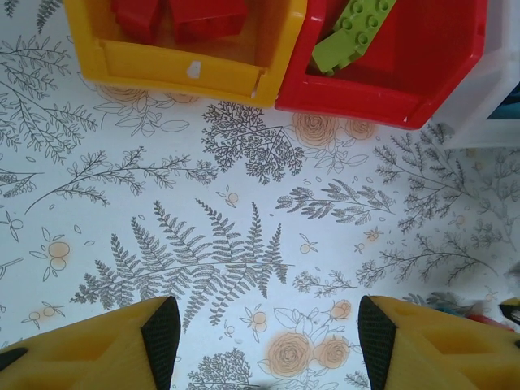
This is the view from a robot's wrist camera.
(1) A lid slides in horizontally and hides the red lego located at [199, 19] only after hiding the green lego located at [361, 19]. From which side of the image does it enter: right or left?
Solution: right
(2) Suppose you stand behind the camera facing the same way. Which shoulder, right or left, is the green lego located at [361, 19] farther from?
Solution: left
